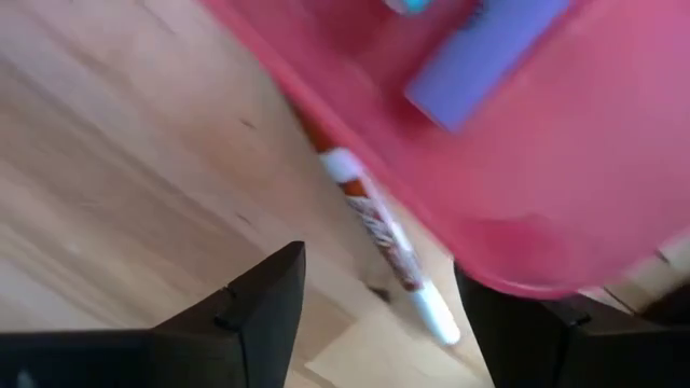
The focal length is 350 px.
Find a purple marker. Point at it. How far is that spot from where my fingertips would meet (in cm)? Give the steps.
Where the fingertips would meet: pixel (385, 253), depth ≈ 10.9 cm
Purple marker: pixel (478, 54), depth ≈ 8.3 cm
Ahead = object depth − fingertip depth = 8.3 − 10.9 = -2.6 cm
Right of the fingertips ≈ 2.0 cm
Down from the fingertips ≈ -5.2 cm
Total distance = √(ahead² + right² + down²) = √((-2.6)² + 2.0² + (-5.2)²) = 6.1 cm
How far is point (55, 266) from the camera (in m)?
0.12
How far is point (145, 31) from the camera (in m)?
0.09
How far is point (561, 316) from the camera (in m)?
0.06
